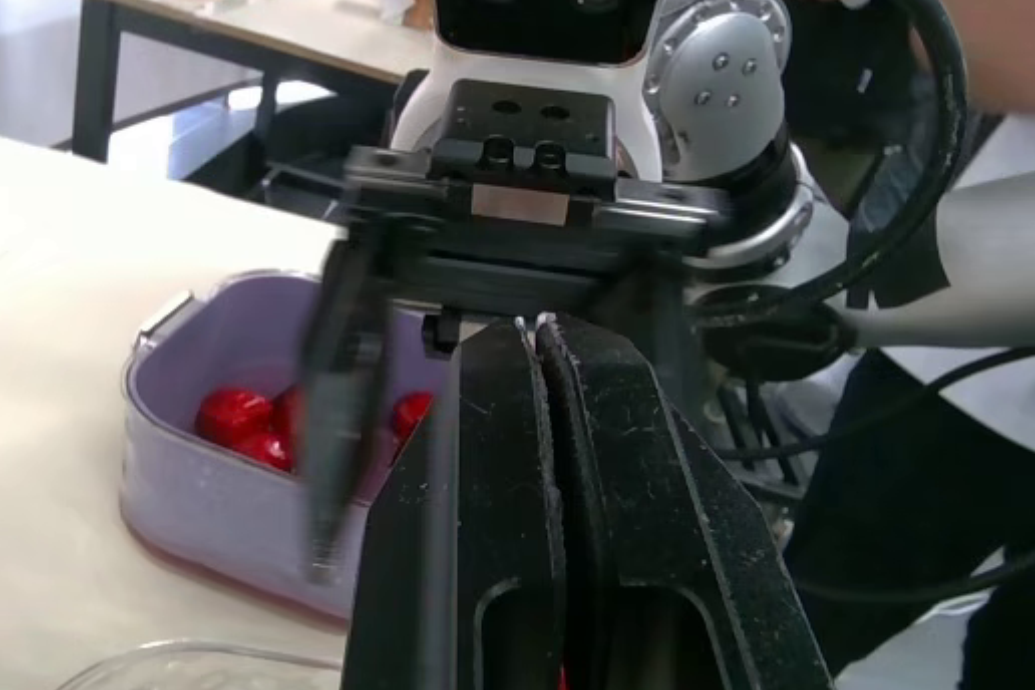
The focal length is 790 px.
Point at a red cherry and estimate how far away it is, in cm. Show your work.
Pixel: (231, 414)
Opposite edges: (201, 407), (266, 428)
Apparent size = √((266 − 201)² + (428 − 407)²) = 68 px
Actual size ≈ 3.1 cm
Depth = focal length × actual size / apparent size = 790 × 3.1 / 68 = 36.0 cm
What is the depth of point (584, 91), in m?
0.162
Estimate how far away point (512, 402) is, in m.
0.072
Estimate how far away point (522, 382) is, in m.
0.075
